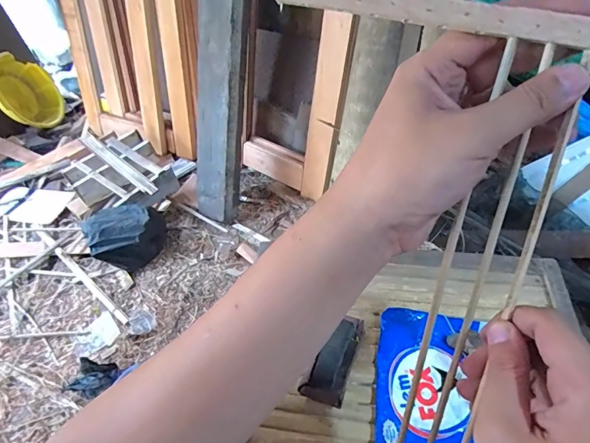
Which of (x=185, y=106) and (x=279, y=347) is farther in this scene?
(x=185, y=106)

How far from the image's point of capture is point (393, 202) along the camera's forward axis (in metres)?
0.19

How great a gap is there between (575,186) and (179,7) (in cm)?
113.8

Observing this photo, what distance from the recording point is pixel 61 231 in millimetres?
1167

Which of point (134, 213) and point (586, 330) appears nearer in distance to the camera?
point (586, 330)

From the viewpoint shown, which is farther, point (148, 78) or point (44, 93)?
point (44, 93)

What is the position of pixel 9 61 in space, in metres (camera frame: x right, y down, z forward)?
(-1.136, -0.635, 1.542)

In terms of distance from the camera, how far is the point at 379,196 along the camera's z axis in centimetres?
19.1

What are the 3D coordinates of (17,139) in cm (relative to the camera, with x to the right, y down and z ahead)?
(-108.9, -32.4, 152.5)

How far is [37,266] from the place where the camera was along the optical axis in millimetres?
1067

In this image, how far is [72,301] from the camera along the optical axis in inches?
39.22

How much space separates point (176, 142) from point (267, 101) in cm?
36.4

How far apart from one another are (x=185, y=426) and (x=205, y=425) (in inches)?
0.45

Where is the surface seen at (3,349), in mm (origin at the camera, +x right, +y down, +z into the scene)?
(-672, 295, 894)

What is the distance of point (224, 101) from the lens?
1005 mm

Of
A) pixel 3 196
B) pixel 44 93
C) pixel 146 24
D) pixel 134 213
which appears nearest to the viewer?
pixel 134 213

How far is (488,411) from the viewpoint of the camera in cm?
20.5

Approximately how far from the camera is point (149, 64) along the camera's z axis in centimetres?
123.7

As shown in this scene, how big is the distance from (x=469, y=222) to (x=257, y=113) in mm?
815

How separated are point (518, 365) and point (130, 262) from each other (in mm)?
985

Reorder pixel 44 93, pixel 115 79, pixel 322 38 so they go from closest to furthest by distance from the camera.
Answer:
pixel 322 38, pixel 115 79, pixel 44 93

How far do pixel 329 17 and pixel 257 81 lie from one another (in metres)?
0.43

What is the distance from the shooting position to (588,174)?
0.88 meters
